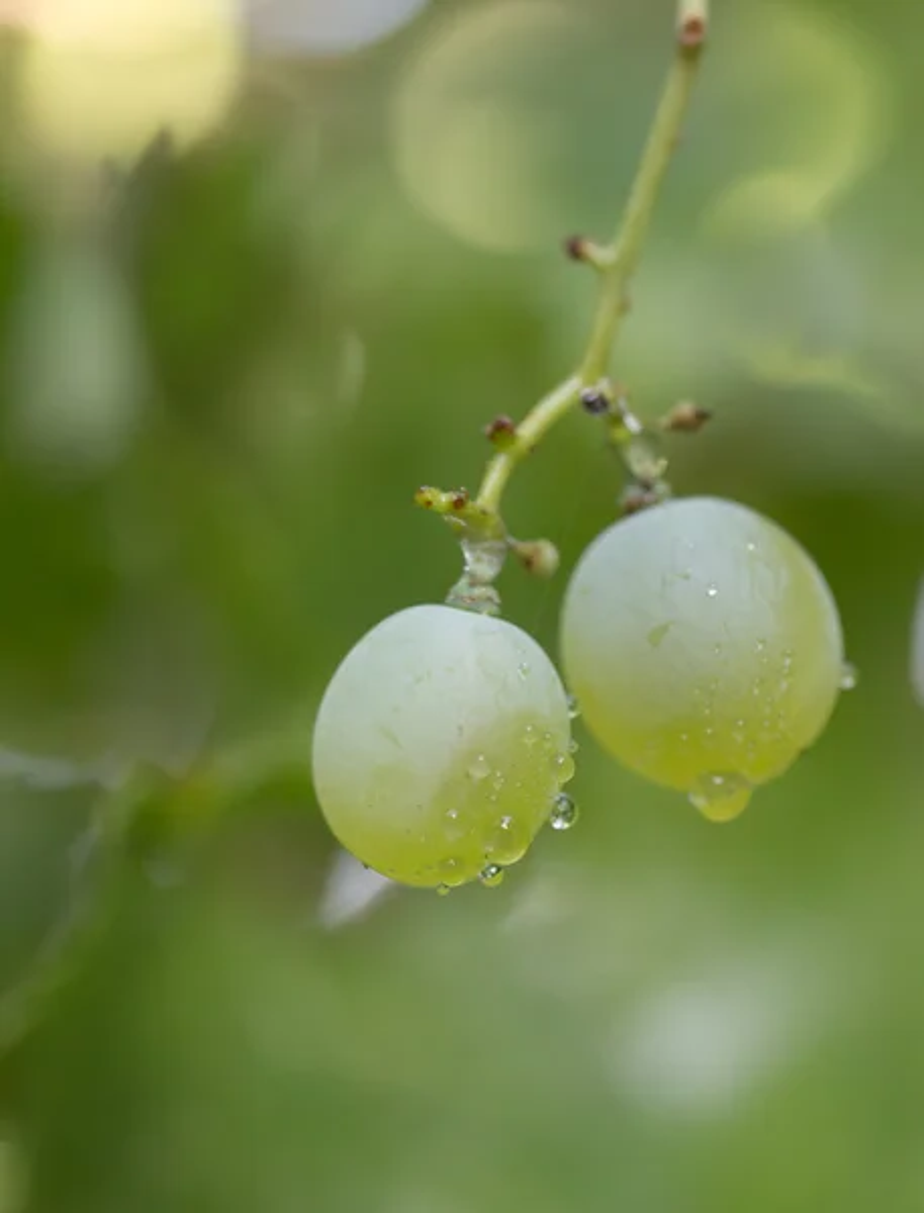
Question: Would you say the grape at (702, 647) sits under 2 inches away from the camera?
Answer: No.

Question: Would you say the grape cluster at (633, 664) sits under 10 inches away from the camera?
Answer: Yes.

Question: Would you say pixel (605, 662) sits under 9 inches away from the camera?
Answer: Yes.

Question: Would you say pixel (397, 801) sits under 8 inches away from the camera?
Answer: Yes.

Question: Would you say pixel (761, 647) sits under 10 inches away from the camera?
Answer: Yes.

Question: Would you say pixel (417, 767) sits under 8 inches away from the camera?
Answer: Yes.

